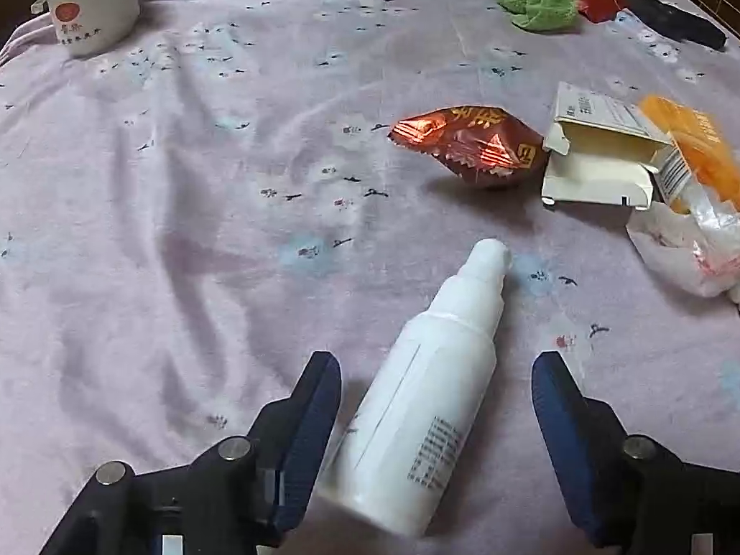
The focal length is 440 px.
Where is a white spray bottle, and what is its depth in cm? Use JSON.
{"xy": [426, 402], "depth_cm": 10.4}
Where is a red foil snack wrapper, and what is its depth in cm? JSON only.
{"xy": [476, 143], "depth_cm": 16.0}
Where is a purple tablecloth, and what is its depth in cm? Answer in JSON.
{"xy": [153, 201], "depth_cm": 16.3}
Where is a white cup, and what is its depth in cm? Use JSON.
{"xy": [95, 7], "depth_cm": 23.1}
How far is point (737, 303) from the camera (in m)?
0.168
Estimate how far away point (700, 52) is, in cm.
38.6
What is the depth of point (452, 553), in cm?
10.3
